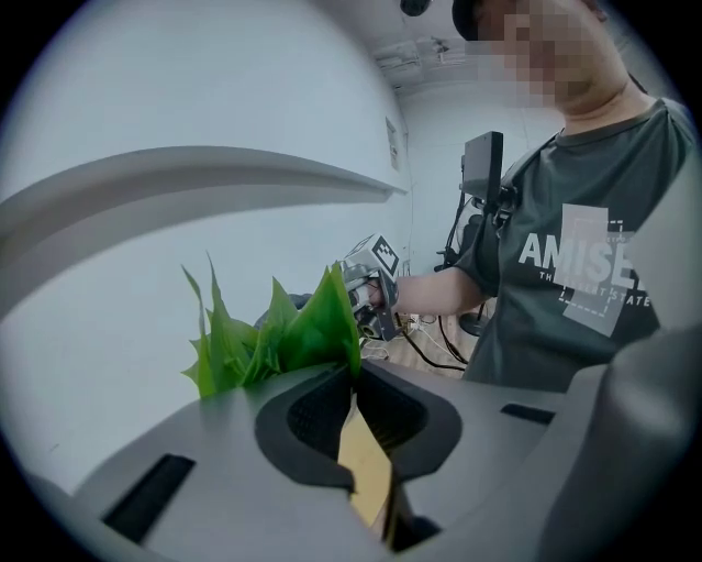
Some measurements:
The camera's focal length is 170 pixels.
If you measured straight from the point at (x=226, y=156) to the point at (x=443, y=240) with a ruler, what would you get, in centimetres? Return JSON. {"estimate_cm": 246.1}
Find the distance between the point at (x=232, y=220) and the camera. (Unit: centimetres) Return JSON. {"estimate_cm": 47.6}
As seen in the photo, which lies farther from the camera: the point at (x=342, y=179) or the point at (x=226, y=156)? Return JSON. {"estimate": "point at (x=342, y=179)"}
